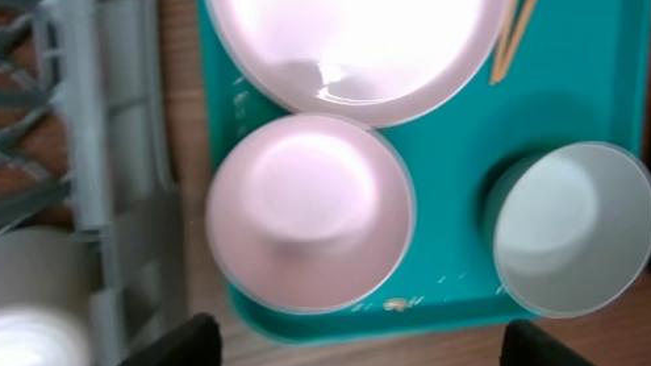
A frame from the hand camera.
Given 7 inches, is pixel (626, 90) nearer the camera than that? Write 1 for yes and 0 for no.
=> 0
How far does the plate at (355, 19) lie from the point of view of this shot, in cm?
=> 27.7 centimeters from the camera.
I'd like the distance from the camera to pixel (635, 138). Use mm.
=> Depth: 296 millimeters.
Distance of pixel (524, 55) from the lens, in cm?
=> It's about 29.0 centimeters away.
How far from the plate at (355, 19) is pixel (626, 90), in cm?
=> The distance is about 20.6 centimeters.
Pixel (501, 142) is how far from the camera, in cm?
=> 30.0 centimeters.
